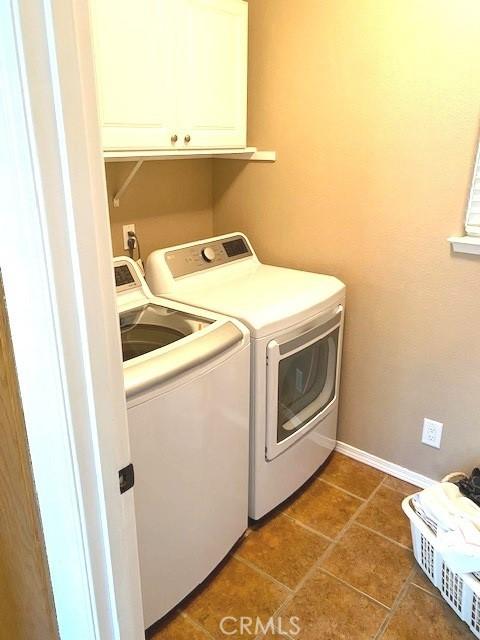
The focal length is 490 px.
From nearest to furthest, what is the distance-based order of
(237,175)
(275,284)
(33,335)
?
(33,335), (275,284), (237,175)

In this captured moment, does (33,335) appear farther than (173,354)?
No

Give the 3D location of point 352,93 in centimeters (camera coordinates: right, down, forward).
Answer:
(46, -92, 199)

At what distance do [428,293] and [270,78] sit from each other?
46.5 inches

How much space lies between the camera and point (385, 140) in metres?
1.96

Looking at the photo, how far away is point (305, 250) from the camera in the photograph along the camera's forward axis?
2.33 metres

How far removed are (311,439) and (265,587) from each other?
0.63 meters

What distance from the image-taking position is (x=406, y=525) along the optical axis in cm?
202

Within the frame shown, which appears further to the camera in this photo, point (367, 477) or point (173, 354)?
point (367, 477)

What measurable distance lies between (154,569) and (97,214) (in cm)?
122

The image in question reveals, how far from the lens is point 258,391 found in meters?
1.78

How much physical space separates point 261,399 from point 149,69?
1220mm

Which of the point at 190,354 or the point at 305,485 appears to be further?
the point at 305,485

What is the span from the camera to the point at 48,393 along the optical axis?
71 cm

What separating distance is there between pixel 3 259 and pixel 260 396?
1.25 metres

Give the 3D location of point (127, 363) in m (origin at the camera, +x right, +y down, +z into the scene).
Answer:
(-0.31, 0.12, 1.34)

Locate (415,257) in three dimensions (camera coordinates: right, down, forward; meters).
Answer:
(0.72, -0.26, 2.01)

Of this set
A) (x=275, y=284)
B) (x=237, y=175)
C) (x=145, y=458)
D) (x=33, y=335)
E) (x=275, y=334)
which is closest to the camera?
(x=33, y=335)

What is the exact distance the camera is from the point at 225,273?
2230 millimetres

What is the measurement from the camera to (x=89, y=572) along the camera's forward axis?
82cm

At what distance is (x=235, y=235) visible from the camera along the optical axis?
2385 millimetres

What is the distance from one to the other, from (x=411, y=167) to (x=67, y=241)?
1641 millimetres

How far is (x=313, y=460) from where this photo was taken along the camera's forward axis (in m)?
2.22
